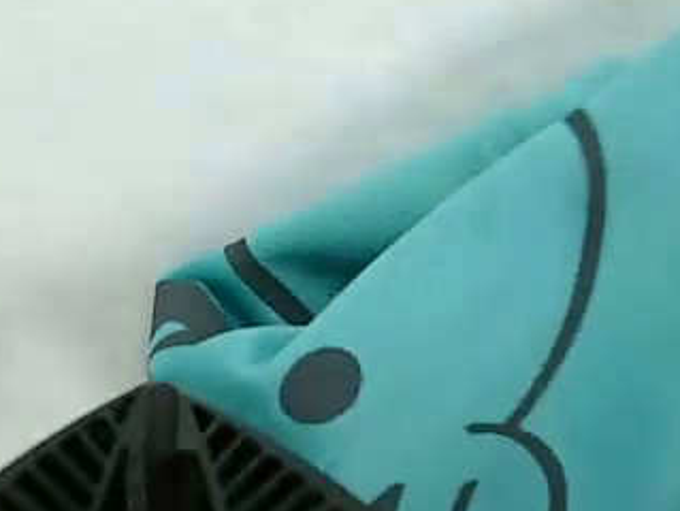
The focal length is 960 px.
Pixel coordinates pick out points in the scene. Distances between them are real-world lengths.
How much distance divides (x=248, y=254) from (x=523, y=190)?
4.6 cm

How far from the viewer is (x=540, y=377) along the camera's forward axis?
0.152 m

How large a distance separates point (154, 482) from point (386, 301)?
46 mm

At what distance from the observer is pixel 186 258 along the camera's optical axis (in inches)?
6.73

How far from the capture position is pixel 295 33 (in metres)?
0.161

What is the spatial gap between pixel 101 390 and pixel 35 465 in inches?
2.81

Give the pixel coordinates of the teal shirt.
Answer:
[651,409]

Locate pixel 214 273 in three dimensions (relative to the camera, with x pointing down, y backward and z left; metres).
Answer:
(0.003, -0.165, 0.022)

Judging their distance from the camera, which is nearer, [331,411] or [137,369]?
[331,411]

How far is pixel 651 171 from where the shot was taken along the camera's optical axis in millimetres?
149

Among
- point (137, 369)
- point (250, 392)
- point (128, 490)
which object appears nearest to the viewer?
point (128, 490)

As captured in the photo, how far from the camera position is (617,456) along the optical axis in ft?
0.515

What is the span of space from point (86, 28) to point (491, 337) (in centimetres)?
8.3

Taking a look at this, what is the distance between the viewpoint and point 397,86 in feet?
0.542

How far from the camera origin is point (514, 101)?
0.550 ft

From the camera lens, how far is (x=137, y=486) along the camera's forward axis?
11.4cm

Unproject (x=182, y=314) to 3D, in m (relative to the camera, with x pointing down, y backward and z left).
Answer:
(0.010, -0.157, 0.026)

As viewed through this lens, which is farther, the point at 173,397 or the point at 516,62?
the point at 516,62
